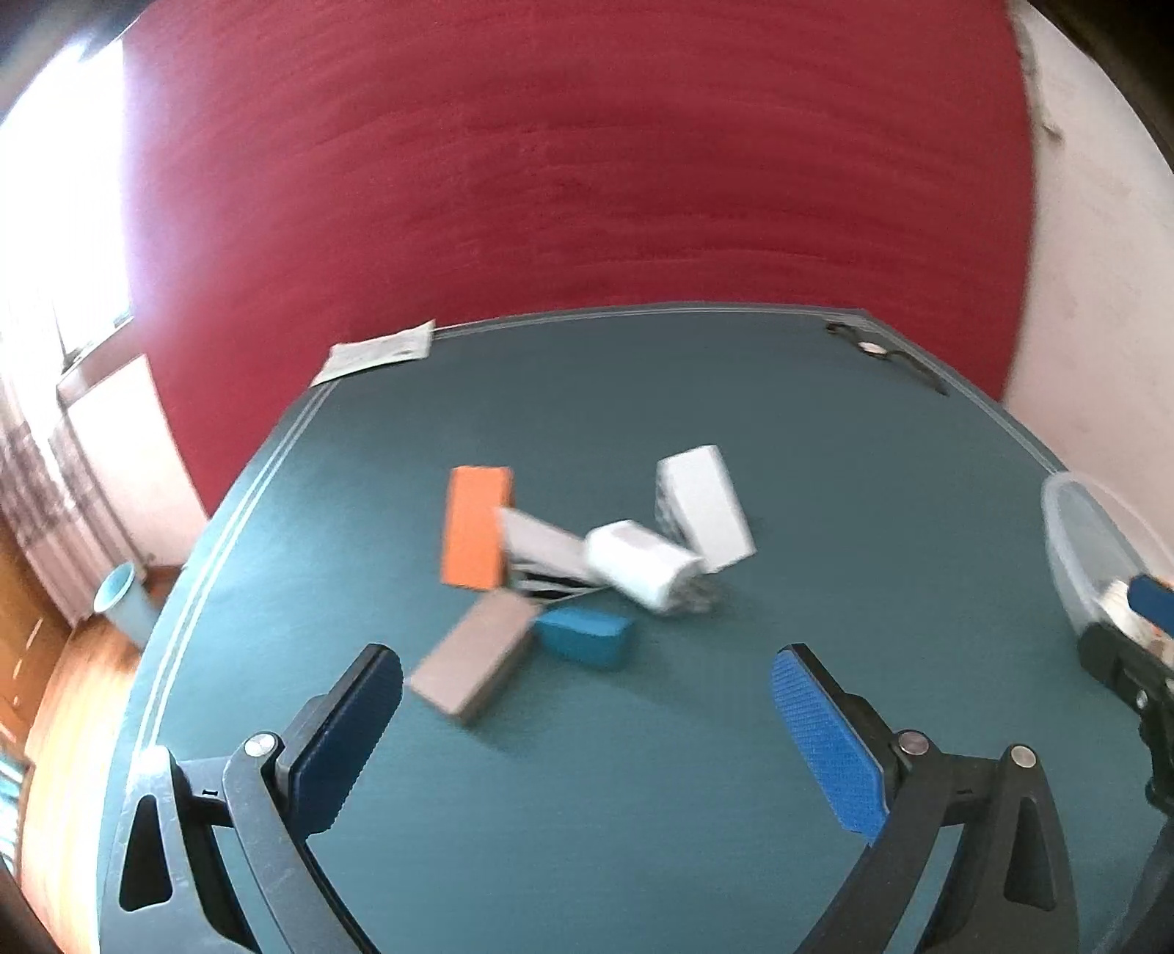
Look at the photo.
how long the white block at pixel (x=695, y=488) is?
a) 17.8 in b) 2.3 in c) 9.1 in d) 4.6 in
b) 2.3 in
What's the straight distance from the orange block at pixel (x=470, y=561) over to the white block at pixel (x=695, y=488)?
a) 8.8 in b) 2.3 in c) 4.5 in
c) 4.5 in
